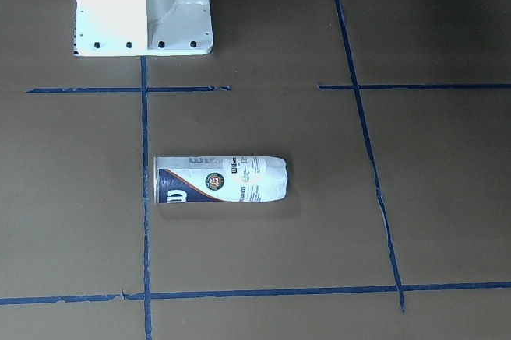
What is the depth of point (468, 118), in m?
1.007
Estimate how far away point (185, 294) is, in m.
0.837
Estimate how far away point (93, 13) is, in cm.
104.6
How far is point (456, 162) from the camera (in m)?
0.960
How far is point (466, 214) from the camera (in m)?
0.921
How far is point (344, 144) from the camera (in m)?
0.966
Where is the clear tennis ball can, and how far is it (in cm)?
(177, 180), 84.2 cm
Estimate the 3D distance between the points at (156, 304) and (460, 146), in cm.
62.2
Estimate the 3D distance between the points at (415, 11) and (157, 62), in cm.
55.4
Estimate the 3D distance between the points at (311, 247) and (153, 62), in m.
0.461
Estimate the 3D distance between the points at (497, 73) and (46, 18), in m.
0.894
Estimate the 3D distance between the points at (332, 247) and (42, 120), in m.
0.547
